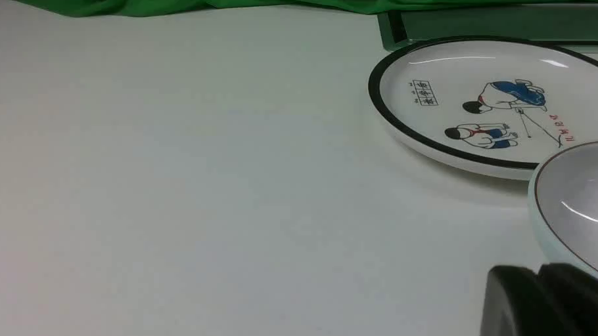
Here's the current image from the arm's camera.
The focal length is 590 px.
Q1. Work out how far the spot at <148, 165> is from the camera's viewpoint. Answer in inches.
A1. ~15.1 inches.

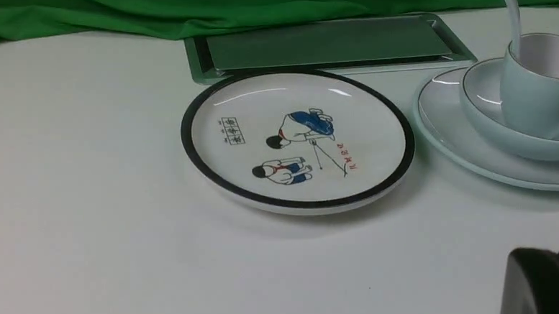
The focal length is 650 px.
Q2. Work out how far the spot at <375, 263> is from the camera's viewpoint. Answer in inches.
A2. ~17.6 inches.

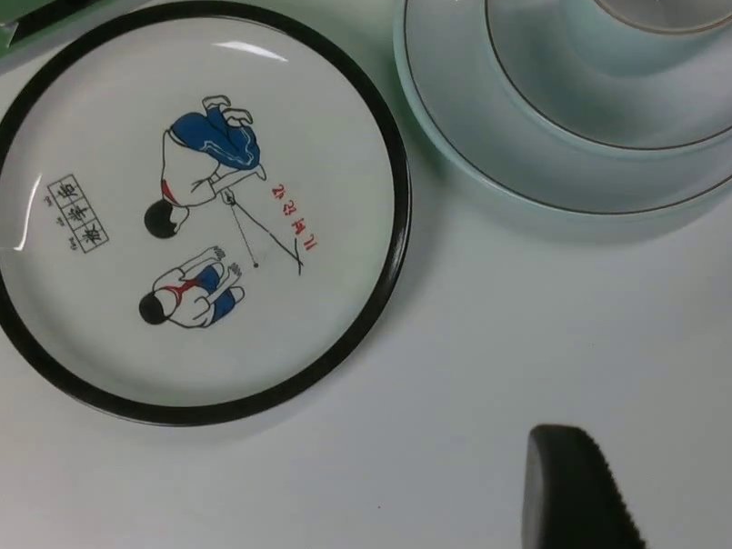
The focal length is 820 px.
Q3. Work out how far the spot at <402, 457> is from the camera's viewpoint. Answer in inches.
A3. ~13.8 inches.

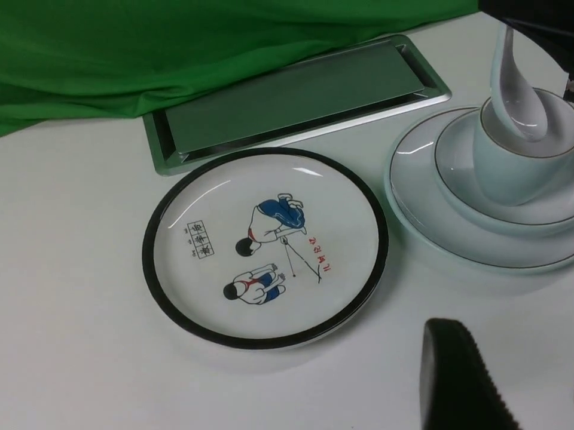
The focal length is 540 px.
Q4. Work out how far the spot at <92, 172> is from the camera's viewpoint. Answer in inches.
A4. ~19.8 inches.

